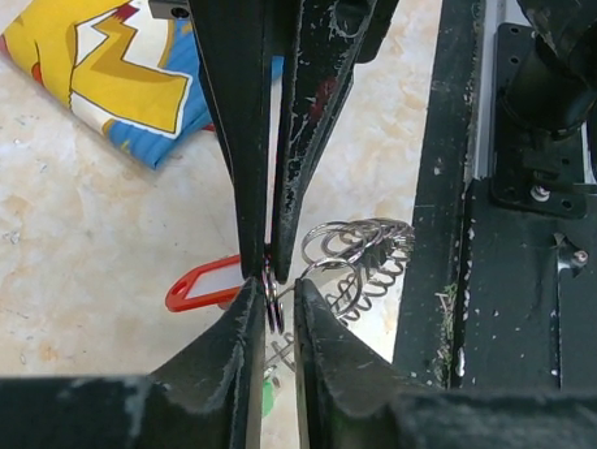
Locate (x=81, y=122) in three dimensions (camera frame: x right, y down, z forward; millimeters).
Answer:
(-170, -79, 388)

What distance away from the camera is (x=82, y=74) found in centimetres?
38.0

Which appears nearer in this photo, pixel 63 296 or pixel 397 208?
pixel 63 296

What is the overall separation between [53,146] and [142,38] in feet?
0.37

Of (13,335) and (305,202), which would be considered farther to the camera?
(305,202)

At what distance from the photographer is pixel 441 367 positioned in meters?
0.34

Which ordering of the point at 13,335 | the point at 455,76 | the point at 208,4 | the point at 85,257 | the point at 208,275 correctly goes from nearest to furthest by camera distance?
the point at 208,4 < the point at 208,275 < the point at 13,335 < the point at 85,257 < the point at 455,76

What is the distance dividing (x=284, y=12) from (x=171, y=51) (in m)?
0.32

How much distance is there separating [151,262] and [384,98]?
0.23 m

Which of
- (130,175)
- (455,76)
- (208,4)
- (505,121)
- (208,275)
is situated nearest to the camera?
(208,4)

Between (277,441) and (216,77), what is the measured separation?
23.7 cm

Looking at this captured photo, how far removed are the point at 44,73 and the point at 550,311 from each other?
0.41 metres

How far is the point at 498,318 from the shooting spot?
1.106 ft

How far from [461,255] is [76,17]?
0.36 metres

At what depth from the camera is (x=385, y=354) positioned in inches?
12.64

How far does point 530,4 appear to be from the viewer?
33.3 centimetres

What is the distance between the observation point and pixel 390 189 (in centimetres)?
38.2

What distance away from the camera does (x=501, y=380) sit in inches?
12.49

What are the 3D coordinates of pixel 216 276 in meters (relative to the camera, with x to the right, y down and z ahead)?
(-0.028, 0.018, 0.171)

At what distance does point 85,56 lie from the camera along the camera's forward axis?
38.8 centimetres

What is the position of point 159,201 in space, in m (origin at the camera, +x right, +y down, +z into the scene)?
(-0.100, -0.017, 0.361)

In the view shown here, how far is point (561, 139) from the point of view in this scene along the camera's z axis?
400 mm

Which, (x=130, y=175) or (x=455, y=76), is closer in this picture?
(x=130, y=175)
